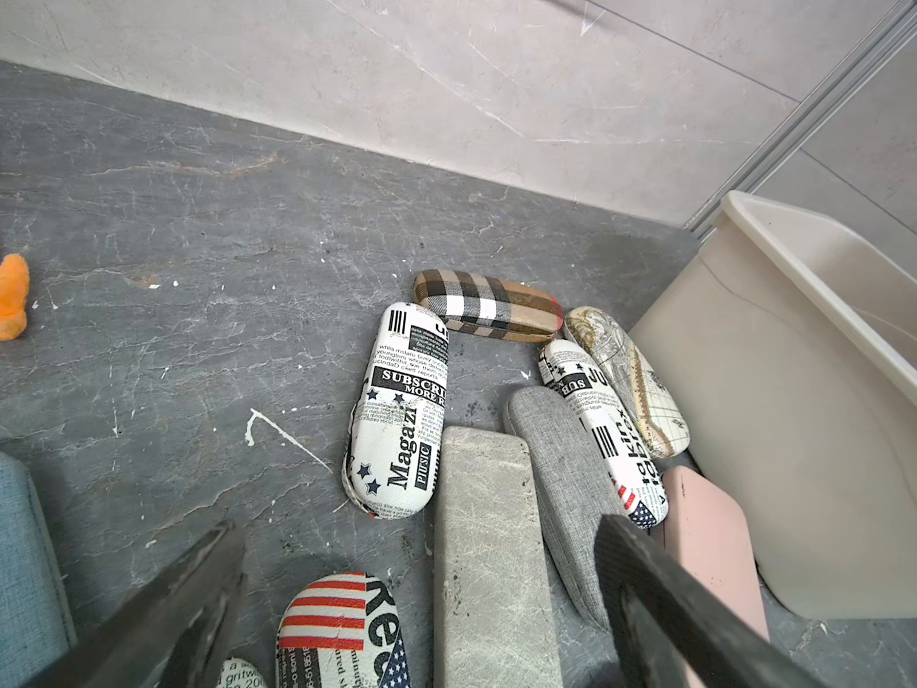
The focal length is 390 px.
A gripper closing on the plaid case at (488, 305) needs an opening of about 2.3 in.
Measured from the camera, the grey fabric case at (559, 478) is 10.8 in away.
To grasp the newsprint case at (400, 412), the gripper must open about 2.5 in.
Measured end to end, the newsprint case at (400, 412) is approximately 6.3 in.
Between the map-print case at (625, 376) and the pink case at (708, 537), the object deeper in the scene is the map-print case.
